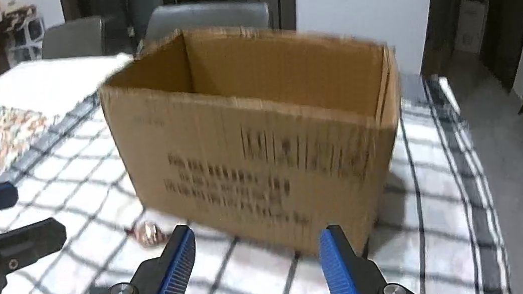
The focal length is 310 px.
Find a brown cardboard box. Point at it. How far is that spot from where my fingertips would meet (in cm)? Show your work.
Where the fingertips would meet: at (260, 234), depth ≈ 12.9 cm
Brown cardboard box: at (265, 137), depth ≈ 19.4 cm
Forward = object depth − fingertip depth = 19.4 − 12.9 = 6.5 cm
Right of the fingertips ≈ 0.4 cm
Down from the fingertips ≈ -4.4 cm
Total distance = √(forward² + right² + down²) = √(6.5² + 0.4² + (-4.4)²) = 7.9 cm
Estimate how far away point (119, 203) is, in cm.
33.1
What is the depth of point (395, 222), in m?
0.285
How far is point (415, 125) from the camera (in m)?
0.419
